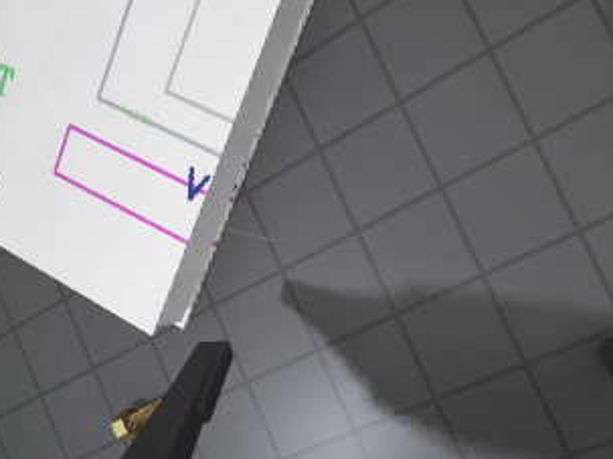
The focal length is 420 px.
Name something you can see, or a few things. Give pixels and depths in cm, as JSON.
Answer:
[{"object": "bolt", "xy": [132, 421], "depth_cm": 15.4}, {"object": "book", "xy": [108, 79], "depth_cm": 15.5}]

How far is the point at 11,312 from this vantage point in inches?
7.46

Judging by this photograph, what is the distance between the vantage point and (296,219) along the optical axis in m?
0.14

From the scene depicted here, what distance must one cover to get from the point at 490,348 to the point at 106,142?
138 mm

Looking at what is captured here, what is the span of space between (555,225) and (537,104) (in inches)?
1.38

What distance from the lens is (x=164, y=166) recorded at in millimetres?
144

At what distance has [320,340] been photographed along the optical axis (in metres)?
0.14

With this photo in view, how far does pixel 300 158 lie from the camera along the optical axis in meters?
0.14

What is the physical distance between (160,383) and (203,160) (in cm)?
8.3

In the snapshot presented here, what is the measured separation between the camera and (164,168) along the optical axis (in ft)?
0.47

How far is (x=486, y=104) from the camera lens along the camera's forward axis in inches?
4.78

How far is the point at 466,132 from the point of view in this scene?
12.3cm

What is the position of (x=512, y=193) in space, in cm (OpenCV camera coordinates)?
(6.0, -1.1, 11.6)

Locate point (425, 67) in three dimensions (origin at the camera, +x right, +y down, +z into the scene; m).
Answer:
(0.037, -0.048, 0.129)
